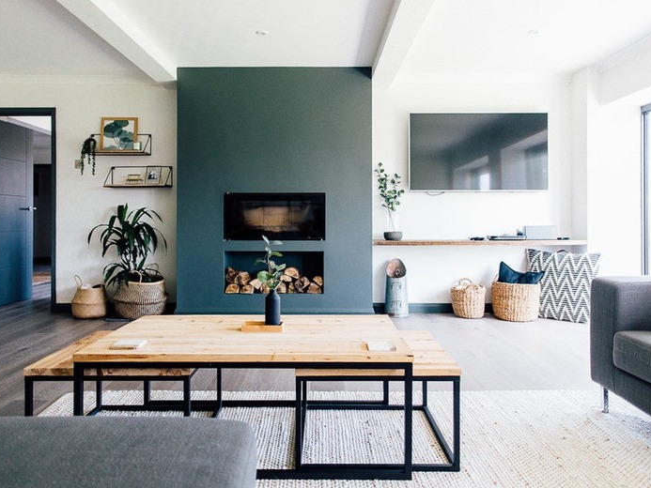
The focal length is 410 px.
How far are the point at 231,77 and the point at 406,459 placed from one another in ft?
11.9

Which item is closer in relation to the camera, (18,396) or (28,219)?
(18,396)

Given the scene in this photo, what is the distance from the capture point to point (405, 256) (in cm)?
436

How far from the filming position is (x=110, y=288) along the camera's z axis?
4.23 meters

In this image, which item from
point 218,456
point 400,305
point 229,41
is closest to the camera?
point 218,456

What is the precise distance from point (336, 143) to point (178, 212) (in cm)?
168

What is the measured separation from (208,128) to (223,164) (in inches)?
15.0

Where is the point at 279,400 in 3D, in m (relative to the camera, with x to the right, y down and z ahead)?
(-0.23, 0.79, 2.06)

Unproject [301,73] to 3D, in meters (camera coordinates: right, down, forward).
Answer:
(-0.24, -1.65, 3.95)

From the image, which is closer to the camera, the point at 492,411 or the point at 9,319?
the point at 492,411

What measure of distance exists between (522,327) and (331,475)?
9.43 feet

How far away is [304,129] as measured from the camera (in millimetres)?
3967

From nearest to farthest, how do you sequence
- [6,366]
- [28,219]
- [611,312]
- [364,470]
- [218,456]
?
[218,456], [364,470], [611,312], [6,366], [28,219]

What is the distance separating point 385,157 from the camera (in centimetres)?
433

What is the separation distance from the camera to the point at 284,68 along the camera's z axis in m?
3.94

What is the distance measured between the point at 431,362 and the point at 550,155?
362 centimetres

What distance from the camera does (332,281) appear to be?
3.99 m

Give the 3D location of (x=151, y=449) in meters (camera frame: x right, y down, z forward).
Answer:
(-0.33, 0.39, 0.77)

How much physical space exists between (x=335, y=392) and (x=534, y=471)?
3.18ft

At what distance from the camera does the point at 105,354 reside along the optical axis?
1.45m

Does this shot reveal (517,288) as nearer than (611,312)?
No

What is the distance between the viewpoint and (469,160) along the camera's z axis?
14.0 feet

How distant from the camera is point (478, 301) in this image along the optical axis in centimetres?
405
